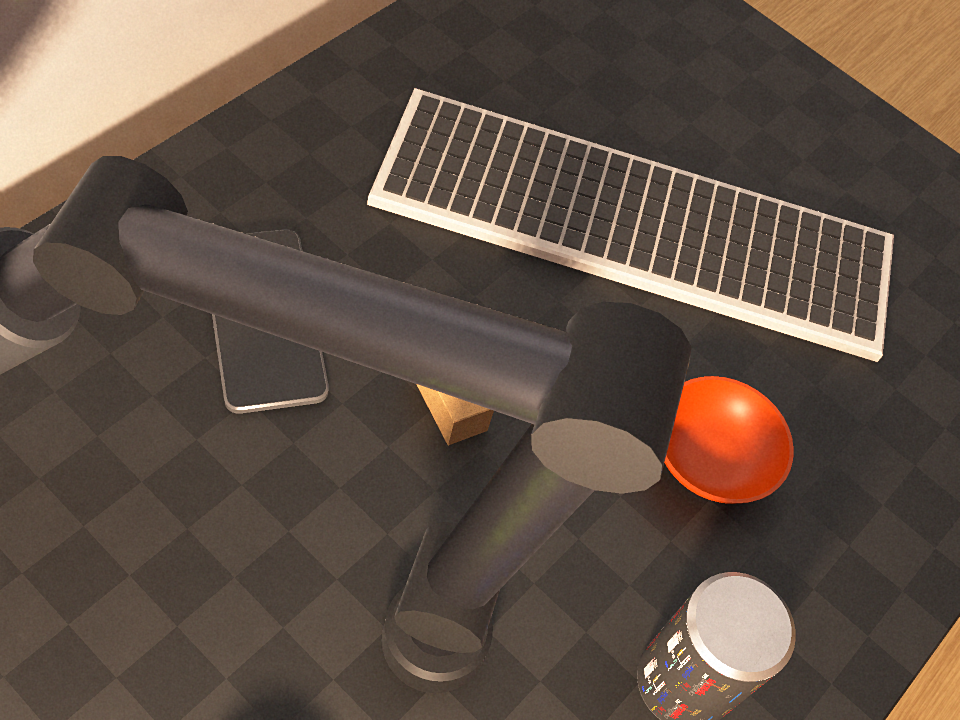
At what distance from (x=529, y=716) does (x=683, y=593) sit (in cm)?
14.3

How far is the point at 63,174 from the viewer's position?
1000 mm

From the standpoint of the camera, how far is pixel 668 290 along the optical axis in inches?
37.11

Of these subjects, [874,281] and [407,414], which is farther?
[874,281]

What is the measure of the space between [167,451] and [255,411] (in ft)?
0.222

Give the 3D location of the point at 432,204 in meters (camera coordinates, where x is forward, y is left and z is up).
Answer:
(0.948, 0.039, 0.126)

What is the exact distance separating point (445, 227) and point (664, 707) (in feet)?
1.362

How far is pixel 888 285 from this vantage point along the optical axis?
976 millimetres

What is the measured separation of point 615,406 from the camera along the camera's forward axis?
1.447 ft

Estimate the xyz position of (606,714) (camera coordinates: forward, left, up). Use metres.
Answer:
(0.767, -0.083, -0.233)

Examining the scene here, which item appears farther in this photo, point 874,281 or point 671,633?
point 874,281

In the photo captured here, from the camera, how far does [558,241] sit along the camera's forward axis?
945mm

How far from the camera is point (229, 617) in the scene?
2.508ft

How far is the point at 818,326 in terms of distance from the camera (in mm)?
942

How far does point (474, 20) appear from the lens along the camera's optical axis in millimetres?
1088

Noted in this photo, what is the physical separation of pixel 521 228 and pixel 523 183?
47 mm

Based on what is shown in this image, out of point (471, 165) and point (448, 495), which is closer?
point (448, 495)
